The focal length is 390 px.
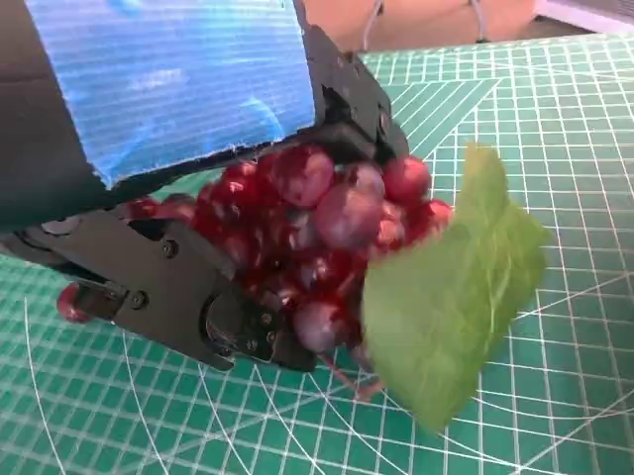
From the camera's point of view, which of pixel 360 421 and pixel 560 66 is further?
pixel 560 66

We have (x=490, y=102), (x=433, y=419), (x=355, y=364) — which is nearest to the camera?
(x=433, y=419)

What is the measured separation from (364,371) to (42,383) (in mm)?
128

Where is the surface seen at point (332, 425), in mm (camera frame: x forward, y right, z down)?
(122, 5, 58)

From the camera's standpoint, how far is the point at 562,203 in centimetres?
15.7

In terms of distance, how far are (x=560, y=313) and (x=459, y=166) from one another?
80 millimetres

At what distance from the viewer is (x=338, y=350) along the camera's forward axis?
0.14 meters

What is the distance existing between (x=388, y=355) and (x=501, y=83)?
190 millimetres

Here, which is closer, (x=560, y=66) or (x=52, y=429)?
(x=52, y=429)

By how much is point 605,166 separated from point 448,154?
0.07 m

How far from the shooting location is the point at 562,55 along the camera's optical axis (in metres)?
0.22

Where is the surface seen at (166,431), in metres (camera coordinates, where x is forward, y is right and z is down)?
(0.131, -0.051, 0.065)

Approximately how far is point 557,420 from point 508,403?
0.042ft

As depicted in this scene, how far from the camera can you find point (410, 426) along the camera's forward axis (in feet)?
0.38

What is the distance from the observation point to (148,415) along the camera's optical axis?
136 mm

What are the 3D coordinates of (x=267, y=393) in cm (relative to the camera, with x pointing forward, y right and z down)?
(13.3, -1.6, 5.3)

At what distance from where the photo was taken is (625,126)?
177 millimetres

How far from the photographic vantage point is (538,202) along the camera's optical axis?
160 mm

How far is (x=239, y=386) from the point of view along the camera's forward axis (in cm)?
13.6

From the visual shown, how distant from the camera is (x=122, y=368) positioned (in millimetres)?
150

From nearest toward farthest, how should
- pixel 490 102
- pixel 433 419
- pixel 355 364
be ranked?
pixel 433 419 < pixel 355 364 < pixel 490 102

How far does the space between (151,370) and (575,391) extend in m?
0.14

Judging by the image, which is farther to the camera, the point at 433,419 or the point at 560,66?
the point at 560,66
